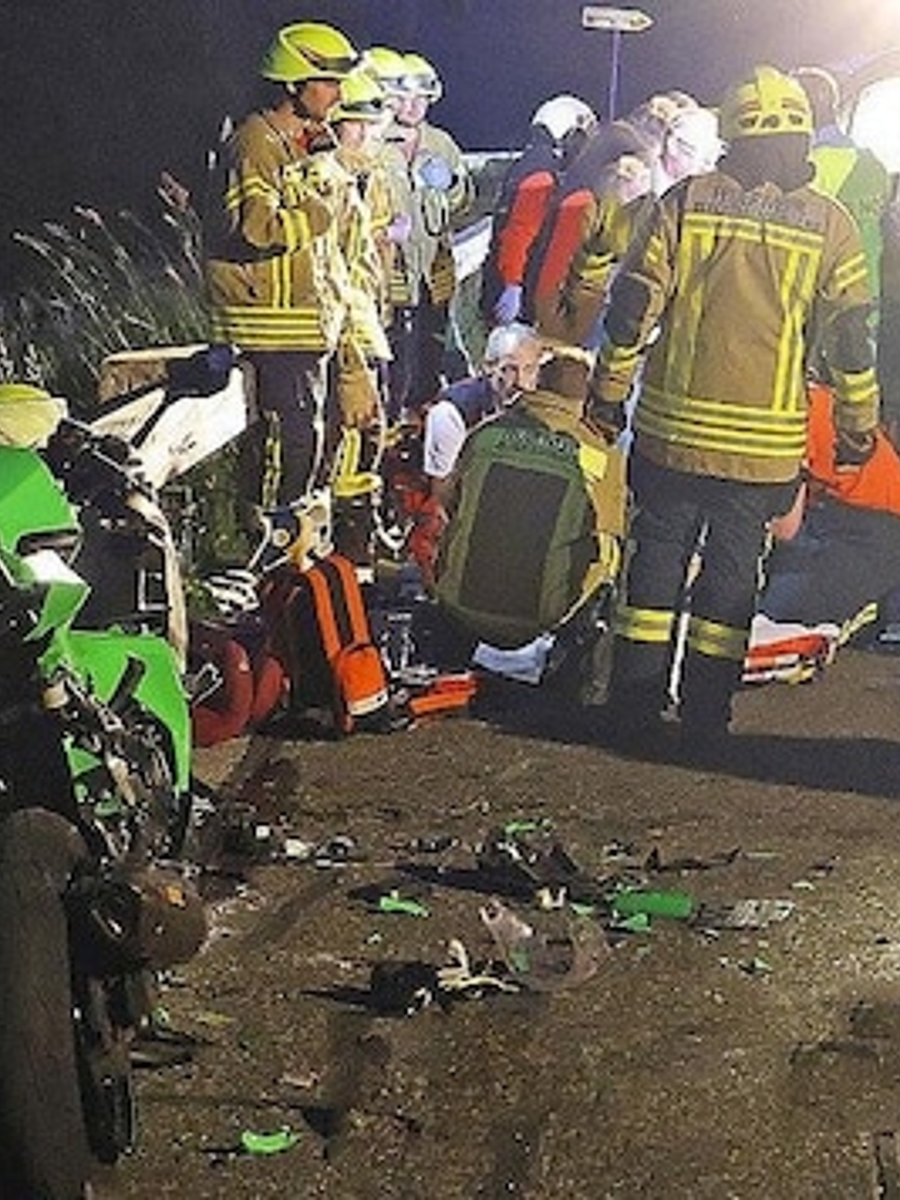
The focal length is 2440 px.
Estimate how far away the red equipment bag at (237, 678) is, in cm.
670.7
